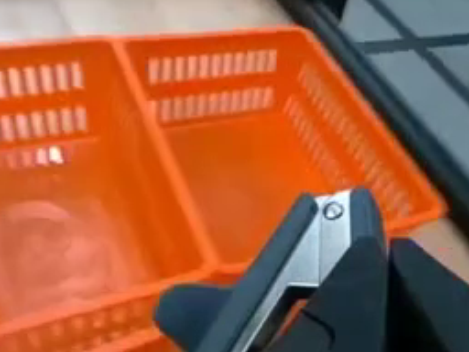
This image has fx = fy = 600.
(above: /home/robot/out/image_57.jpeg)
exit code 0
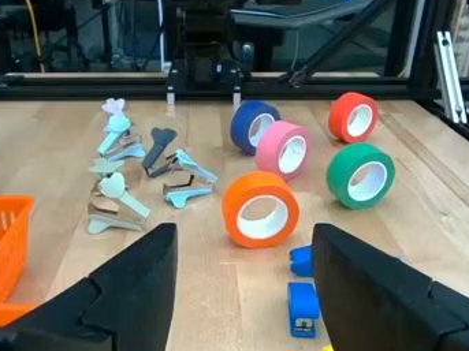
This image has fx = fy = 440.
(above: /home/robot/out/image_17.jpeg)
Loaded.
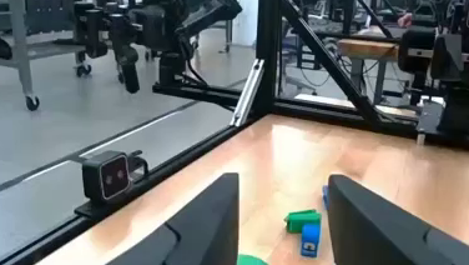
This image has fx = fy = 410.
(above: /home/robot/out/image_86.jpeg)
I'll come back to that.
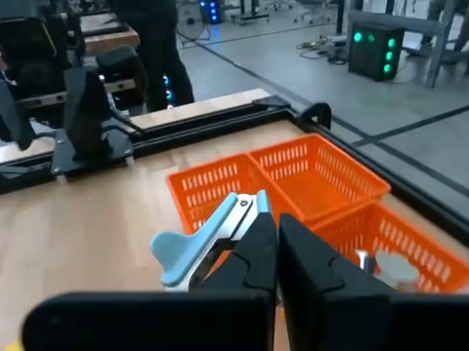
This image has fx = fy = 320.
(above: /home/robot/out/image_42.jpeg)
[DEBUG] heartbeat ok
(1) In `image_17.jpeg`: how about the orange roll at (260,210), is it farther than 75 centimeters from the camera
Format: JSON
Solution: {"answer": false}
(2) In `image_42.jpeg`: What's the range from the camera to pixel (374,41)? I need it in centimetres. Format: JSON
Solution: {"answer_cm": 311.8}
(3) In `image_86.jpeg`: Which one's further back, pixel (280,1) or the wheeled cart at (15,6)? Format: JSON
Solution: {"answer": "wheeled cart at (15,6)"}
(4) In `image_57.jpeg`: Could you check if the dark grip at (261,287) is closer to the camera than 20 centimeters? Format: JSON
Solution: {"answer": true}
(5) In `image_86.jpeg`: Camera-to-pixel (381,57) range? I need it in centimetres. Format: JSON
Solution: {"answer_cm": 190.6}
